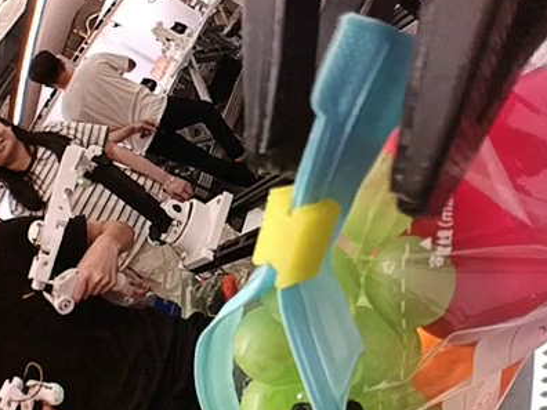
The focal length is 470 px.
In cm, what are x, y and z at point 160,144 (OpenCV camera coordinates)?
(-65.6, -34.6, 268.4)

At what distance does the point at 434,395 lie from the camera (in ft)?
0.331

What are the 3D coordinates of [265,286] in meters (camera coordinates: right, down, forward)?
(-0.002, 0.015, 0.089)

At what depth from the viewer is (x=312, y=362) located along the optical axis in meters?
0.075

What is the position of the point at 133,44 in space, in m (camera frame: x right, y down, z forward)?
(-1.167, -1.286, 3.610)

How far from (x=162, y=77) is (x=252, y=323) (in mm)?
3811

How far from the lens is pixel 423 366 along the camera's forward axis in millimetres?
96

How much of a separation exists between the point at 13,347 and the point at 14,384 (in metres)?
0.099

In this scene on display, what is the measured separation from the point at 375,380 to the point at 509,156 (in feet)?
0.179

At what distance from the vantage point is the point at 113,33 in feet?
11.765

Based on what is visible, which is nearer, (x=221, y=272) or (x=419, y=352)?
(x=419, y=352)

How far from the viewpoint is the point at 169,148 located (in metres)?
2.722

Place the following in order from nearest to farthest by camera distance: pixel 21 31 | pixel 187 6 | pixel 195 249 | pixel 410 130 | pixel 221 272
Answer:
pixel 410 130 → pixel 195 249 → pixel 221 272 → pixel 187 6 → pixel 21 31

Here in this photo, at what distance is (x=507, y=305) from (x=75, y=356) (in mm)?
922

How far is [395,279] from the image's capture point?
90 mm

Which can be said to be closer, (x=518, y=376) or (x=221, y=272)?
(x=518, y=376)

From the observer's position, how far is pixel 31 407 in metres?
0.734

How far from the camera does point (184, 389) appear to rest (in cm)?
88.7

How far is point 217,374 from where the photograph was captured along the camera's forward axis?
12.1 cm

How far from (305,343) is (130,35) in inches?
156.13

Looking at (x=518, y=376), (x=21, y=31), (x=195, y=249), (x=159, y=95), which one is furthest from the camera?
(x=21, y=31)

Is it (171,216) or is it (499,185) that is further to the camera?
(171,216)

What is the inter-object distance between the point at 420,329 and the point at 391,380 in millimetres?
13
